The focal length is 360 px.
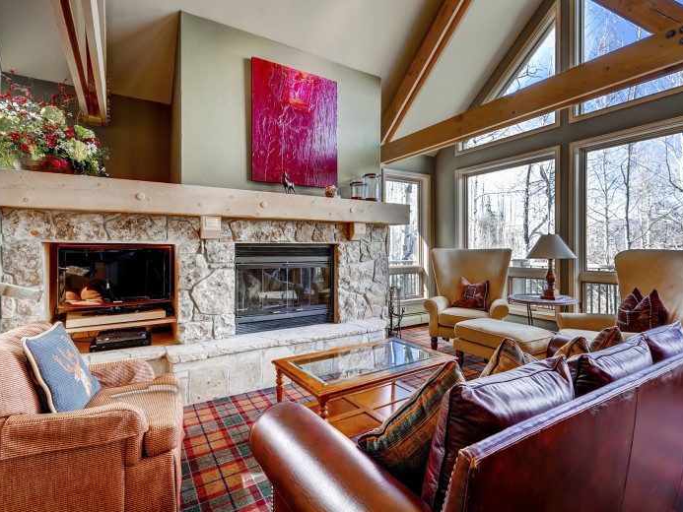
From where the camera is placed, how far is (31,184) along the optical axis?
7.87ft

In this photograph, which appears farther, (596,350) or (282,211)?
(282,211)

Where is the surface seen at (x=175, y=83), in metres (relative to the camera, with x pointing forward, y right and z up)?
(3.27, -1.45, 1.52)

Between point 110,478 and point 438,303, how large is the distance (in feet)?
10.7

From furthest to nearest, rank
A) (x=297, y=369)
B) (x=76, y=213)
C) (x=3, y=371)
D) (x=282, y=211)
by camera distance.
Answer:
(x=282, y=211) → (x=76, y=213) → (x=297, y=369) → (x=3, y=371)

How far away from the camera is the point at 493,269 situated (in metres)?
4.08

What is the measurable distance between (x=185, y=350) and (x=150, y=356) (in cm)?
24

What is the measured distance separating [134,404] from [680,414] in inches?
87.0

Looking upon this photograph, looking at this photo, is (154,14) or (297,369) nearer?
(297,369)

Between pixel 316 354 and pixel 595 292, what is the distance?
10.4ft

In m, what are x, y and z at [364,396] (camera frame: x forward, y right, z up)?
(2.46, 0.16, -0.95)

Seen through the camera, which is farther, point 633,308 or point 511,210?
point 511,210

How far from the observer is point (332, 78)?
3748 mm

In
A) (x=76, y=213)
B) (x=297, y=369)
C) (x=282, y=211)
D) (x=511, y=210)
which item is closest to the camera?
(x=297, y=369)

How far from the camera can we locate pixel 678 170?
321cm

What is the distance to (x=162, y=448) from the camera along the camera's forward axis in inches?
59.6

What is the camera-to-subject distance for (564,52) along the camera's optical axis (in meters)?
3.94

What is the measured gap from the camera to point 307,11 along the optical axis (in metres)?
3.31

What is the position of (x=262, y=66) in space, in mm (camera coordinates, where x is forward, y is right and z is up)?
(3333, -706, 1716)

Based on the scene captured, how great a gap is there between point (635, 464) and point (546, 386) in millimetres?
389

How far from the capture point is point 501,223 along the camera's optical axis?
4.75 metres

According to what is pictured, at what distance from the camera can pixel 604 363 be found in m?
1.09

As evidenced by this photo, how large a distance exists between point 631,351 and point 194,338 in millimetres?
2811
